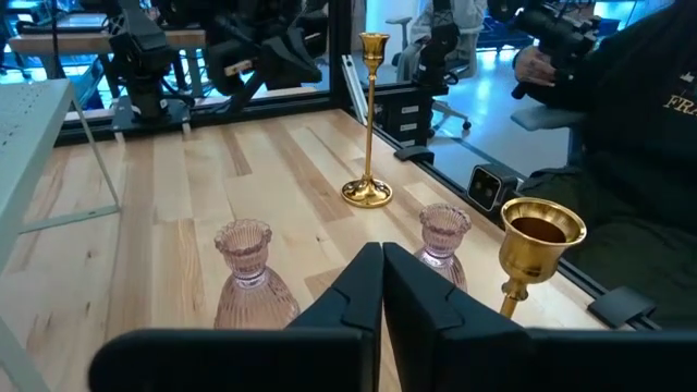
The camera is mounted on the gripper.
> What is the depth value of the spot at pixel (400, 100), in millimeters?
798
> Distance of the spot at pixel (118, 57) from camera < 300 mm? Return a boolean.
false
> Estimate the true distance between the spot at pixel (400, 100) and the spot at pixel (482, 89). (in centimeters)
313.3
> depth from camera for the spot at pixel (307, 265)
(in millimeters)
356
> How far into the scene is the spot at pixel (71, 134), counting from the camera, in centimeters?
59.1
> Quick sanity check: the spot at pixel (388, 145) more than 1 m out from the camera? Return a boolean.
false
